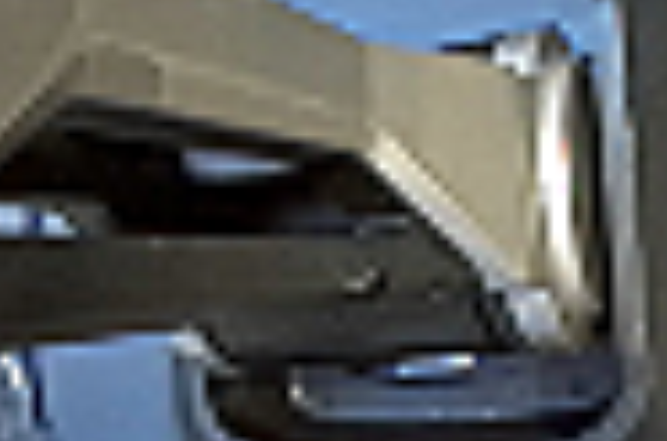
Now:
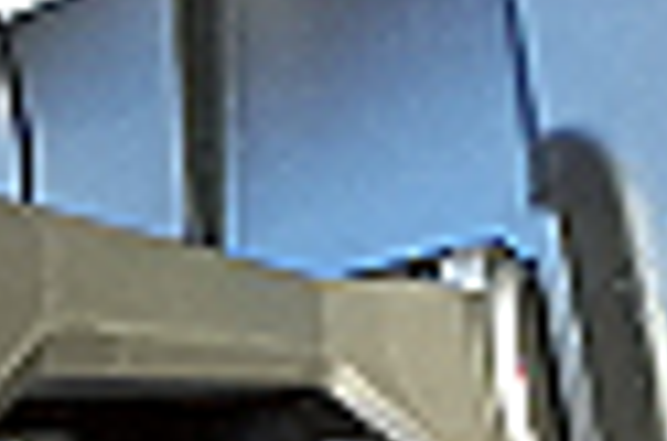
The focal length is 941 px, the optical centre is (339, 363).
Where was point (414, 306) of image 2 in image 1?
[462, 80]
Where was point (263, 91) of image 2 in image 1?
out of view
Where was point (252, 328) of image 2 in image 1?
[296, 88]
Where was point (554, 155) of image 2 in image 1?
out of view
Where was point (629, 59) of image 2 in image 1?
out of view
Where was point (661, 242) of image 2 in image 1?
out of view
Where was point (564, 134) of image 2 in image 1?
out of view
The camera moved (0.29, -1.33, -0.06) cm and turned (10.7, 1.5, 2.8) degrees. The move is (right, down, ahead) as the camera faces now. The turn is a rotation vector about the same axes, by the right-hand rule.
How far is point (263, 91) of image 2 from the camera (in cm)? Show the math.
Match in image 1: out of view, so can't triangulate
Depth ≈ 54.1 cm
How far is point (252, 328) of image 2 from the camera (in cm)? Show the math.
Match in image 1: (296, 88)
Lens distortion: small
Corrected for the turn = (296, 88) rotated by (-10.7, -1.5, -2.8) degrees = (264, 273)
Shift in y = 273 - 328 = -55 px
Pixels from centre = 273 - 363 = -90 px
Depth = (focal length * move down - pixels from centre * move ahead) / shift = (941 * (-1.33) - (-90) * (-0.06)) / (-55) = (-1251.53 - 5.4) / (-55) = -1256.93 / (-55) = 22.9 cm
